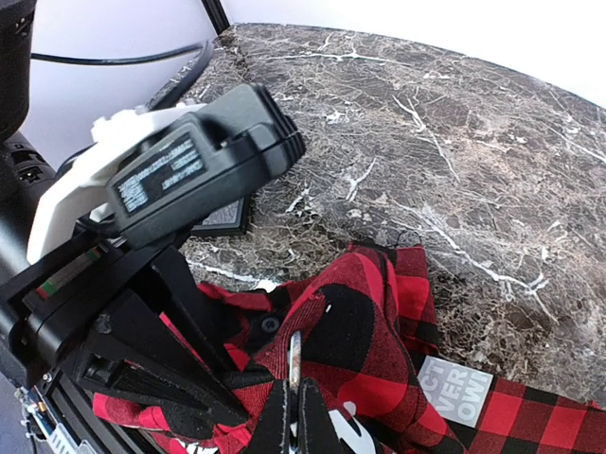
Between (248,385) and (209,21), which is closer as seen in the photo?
(248,385)

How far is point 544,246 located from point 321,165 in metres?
0.286

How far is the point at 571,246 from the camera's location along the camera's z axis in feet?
0.894

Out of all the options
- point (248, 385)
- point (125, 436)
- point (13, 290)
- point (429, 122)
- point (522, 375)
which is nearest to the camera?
point (13, 290)

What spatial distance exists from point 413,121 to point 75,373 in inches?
17.31

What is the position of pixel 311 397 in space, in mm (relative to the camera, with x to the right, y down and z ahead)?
(5, 46, 78)

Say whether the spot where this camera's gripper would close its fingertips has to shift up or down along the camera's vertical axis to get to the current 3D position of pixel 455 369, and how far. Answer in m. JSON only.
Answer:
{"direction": "down", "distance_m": 0.076}

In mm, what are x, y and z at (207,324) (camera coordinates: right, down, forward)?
(-38, 43, 135)

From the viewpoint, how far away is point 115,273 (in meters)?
0.105

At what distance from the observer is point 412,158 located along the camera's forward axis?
1.229 ft

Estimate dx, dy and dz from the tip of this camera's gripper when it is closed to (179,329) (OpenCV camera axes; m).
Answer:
(-0.050, -0.008, 0.036)

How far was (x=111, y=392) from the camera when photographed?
0.379 feet

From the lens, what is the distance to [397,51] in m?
0.483

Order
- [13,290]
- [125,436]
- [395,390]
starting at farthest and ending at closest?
1. [125,436]
2. [395,390]
3. [13,290]

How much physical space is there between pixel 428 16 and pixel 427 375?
0.534 metres

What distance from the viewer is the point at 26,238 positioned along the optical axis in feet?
0.320

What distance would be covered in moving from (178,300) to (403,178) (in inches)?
12.18

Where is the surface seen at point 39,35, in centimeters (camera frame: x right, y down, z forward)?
(-44.3, -33.4, 37.2)

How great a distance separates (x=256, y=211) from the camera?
0.390m

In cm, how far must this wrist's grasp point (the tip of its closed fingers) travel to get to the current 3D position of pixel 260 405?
4.3

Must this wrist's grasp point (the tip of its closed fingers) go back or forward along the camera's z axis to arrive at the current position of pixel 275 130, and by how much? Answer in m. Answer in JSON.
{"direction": "back", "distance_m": 0.019}

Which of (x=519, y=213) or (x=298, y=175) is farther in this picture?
(x=298, y=175)

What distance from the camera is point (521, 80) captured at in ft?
1.300

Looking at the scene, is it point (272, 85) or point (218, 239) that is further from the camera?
point (272, 85)

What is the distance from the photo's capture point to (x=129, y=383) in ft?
0.388

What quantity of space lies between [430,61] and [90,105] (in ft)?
2.054

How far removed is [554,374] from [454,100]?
37.4 cm
